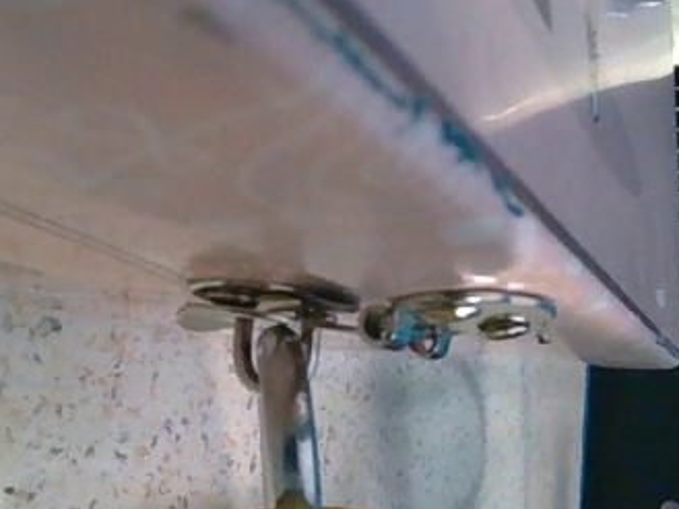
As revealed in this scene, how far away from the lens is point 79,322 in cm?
14.7

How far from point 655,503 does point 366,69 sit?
69.5 centimetres

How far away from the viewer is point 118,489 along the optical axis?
0.158 metres

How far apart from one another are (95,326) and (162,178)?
0.099 m

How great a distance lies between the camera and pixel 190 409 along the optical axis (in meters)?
0.179

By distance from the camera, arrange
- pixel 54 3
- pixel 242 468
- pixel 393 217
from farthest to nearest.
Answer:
pixel 242 468 > pixel 393 217 > pixel 54 3

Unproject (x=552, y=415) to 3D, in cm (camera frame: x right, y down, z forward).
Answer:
(13.5, 10.3, 51.8)

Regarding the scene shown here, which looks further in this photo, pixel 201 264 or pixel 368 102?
pixel 201 264

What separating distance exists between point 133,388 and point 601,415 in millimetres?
600

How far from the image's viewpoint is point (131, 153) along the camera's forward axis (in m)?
0.056

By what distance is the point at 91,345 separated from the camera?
15.0 centimetres

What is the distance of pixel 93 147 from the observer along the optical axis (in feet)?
0.180

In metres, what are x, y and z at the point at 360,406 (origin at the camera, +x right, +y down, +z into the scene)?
(0.006, 0.049, 0.260)

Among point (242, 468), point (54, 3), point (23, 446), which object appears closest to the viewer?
point (54, 3)

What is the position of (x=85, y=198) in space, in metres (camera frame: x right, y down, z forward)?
(-0.021, -0.005, 0.064)

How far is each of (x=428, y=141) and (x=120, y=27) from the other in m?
0.024

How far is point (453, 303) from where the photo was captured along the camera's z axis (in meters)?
0.087

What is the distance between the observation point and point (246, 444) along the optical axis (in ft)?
0.655

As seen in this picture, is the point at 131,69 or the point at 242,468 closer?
the point at 131,69

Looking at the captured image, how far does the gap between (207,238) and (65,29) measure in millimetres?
32

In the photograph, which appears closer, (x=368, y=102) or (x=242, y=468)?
(x=368, y=102)

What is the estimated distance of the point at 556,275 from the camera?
8.8 cm

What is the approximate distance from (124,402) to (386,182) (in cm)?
11.4
